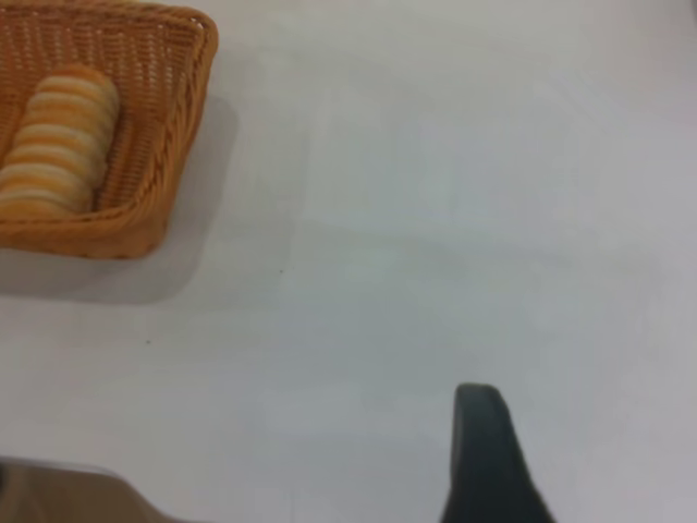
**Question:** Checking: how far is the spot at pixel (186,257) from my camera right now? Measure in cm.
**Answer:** 48.2 cm.

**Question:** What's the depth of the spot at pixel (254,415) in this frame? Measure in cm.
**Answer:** 42.5 cm.

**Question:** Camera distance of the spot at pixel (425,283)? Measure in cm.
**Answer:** 47.8 cm.

